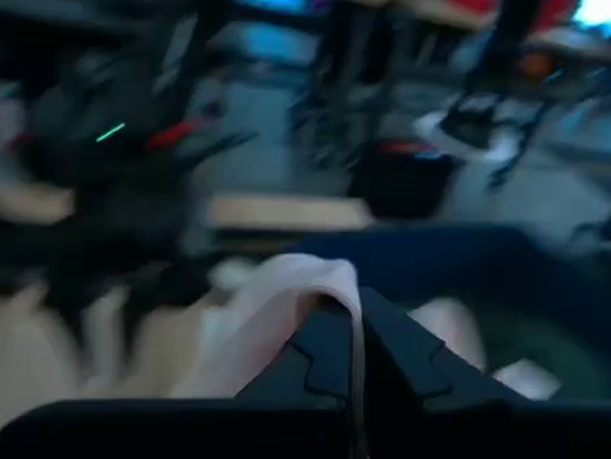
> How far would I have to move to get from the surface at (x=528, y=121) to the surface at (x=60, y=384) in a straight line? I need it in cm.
312.4 centimeters
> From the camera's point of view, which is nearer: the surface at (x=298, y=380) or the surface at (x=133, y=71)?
The surface at (x=298, y=380)
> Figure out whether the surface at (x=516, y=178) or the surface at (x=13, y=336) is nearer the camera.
The surface at (x=13, y=336)
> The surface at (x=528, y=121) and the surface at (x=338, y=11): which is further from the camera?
The surface at (x=528, y=121)
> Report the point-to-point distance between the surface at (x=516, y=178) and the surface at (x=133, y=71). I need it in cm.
333.7 centimeters
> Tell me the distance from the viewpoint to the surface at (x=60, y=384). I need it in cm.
46.3 centimeters
